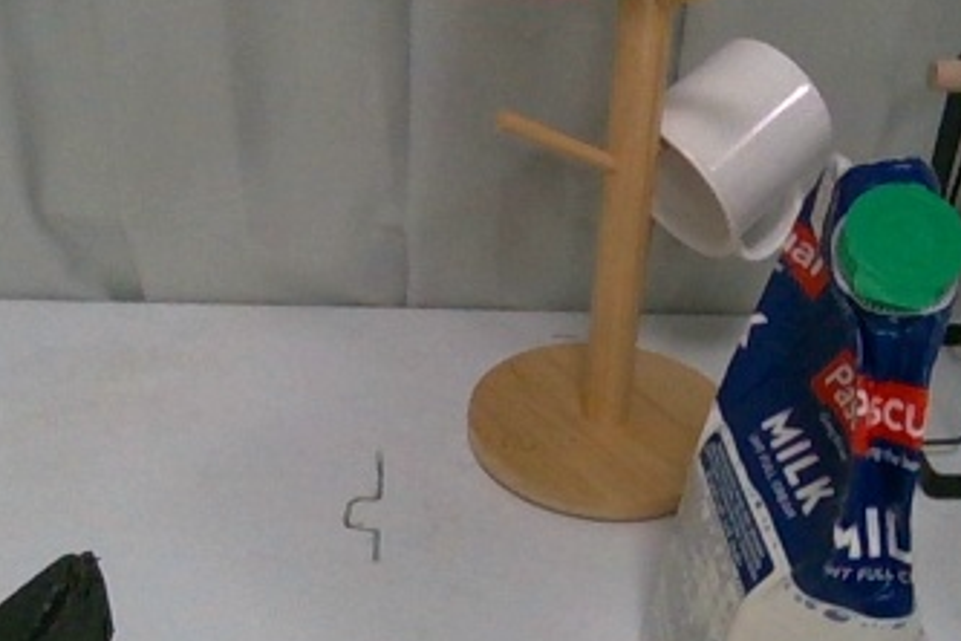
Q1. Can you see if the green cap is left of the fingertips? Yes or no?
A1. No.

Q2. What is the depth gap between the gripper fingertips and the green cap, along the approach direction only? A rough figure will do.
A2. Around 0.17 m.

